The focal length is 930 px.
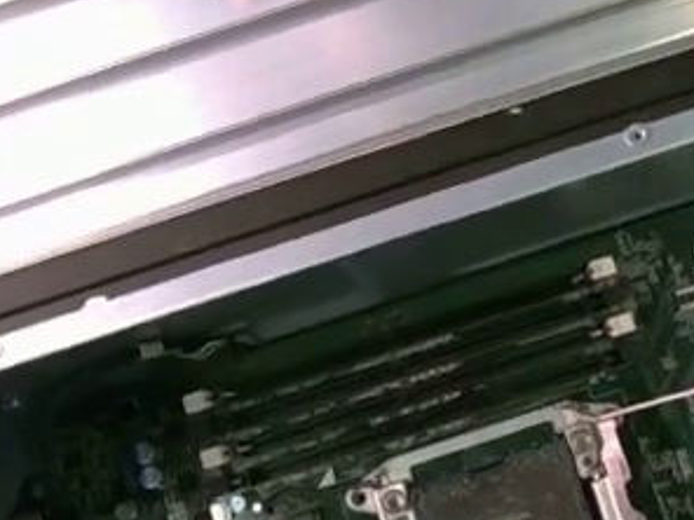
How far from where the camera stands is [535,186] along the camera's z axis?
0.608 feet

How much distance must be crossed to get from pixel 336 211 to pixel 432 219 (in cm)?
1.9

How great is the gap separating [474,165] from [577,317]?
0.149 m

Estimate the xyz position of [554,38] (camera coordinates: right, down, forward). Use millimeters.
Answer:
(81, -87, 363)

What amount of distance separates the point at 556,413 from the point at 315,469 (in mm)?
88

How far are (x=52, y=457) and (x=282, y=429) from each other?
8.5 cm

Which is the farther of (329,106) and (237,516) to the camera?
(329,106)

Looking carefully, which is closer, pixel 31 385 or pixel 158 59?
pixel 31 385

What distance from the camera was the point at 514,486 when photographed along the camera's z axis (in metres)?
0.318

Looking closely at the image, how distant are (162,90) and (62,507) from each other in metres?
0.163

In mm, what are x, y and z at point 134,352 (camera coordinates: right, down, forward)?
(-65, 29, 303)

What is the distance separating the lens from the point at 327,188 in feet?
0.628

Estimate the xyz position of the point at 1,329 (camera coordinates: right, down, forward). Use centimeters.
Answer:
(-6.9, 1.4, 20.0)

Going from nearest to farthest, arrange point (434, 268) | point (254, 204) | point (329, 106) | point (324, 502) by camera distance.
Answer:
point (254, 204) → point (434, 268) → point (324, 502) → point (329, 106)

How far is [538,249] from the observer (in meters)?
0.328

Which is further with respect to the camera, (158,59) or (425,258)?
(158,59)

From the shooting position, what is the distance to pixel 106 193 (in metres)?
0.384

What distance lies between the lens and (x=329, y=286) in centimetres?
30.4

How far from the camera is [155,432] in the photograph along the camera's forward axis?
1.132 ft

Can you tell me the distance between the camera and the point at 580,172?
18.4 centimetres

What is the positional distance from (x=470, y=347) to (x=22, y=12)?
226 millimetres

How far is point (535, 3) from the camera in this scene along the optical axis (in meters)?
0.366

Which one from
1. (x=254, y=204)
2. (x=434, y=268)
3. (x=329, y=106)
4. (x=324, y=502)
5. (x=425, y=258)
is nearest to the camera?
(x=254, y=204)
